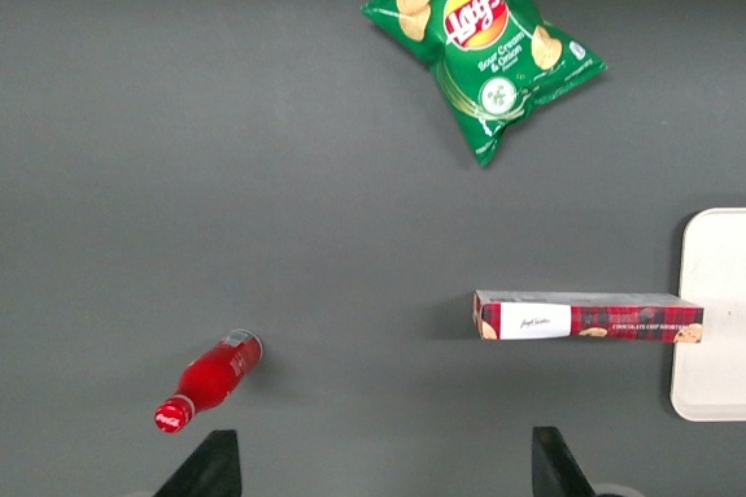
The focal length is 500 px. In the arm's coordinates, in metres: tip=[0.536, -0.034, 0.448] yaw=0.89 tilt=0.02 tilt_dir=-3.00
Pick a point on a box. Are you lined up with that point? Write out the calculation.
Box: at (587, 317)
Spot straight below the gripper: (412, 256)
Error right in the image ≈ 0.182 m
Error up in the image ≈ -0.053 m
Image right, in the arm's axes = (cos(yaw), sin(yaw)) = (cos(0.89), sin(0.89)) = (0.629, 0.777)
Image up, in the arm's axes = (-sin(yaw), cos(yaw)) = (-0.777, 0.629)
Move = error right × image right + error up × image up = 0.182 × (0.629, 0.777) + (-0.053) × (-0.777, 0.629) = (0.156, 0.108) m
New position = tip + move = (0.536, -0.034) + (0.156, 0.108) = (0.692, 0.074) m
Distance to move = √(0.156² + 0.108²) = 0.190 m
Lined up (within 0.02 m)? 0.190 ≥ 0.02, so no
